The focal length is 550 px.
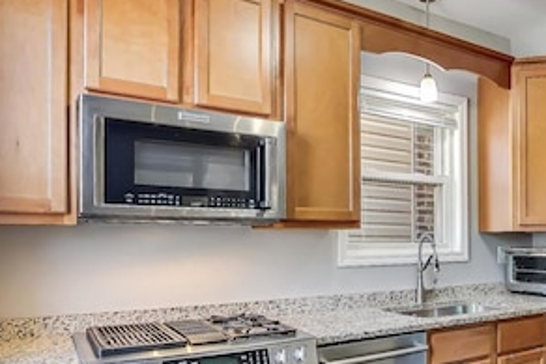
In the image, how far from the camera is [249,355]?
2.01m

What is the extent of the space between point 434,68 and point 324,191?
1.39 meters

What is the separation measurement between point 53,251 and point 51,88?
684mm

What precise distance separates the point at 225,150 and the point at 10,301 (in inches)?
41.4

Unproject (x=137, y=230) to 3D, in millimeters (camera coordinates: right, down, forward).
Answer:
(-590, 234, 2637)

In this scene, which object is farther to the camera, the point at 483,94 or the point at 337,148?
the point at 483,94

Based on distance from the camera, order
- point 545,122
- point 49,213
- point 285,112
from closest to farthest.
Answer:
point 49,213 → point 285,112 → point 545,122

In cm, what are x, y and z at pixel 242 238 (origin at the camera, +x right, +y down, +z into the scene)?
(-14, 29, 285)

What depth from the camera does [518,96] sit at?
341 cm

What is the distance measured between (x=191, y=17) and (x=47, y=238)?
43.1 inches

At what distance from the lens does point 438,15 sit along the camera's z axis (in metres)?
3.60

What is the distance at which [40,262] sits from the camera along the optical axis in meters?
2.47

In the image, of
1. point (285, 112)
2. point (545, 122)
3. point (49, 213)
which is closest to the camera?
point (49, 213)

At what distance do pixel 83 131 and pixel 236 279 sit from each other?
3.41 feet

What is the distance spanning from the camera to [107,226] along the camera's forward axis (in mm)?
2593

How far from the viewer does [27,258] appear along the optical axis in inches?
96.5

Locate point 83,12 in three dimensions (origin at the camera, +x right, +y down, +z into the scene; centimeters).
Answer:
(-68, -62, 232)

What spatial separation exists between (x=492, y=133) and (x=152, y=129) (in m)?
2.33

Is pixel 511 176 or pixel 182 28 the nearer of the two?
pixel 182 28

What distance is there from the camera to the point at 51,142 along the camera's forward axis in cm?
223

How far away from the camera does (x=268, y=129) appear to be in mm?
2451

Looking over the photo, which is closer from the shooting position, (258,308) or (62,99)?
(62,99)

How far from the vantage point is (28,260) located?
2452mm
